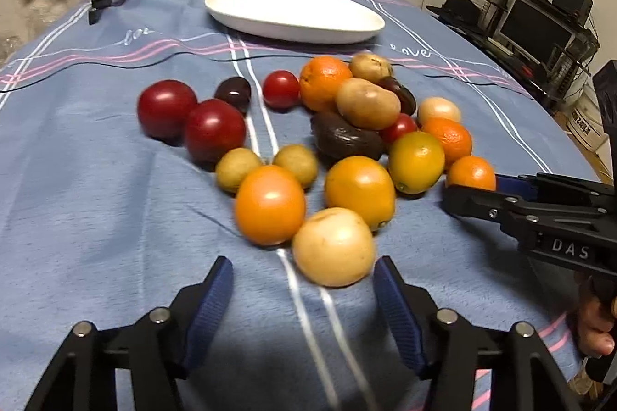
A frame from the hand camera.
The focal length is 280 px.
Is the pale yellow fruit near (x=332, y=247) less than 0.02 m wide from edge to edge? no
Does sliding the white oval dish near (x=294, y=30) across to the pale yellow fruit near (x=332, y=247) bring it closer to the camera or take it farther from the camera? closer
Using the pale yellow fruit near (x=332, y=247) as the origin, is the white oval dish near (x=294, y=30) up or down along the image's vertical axis? up
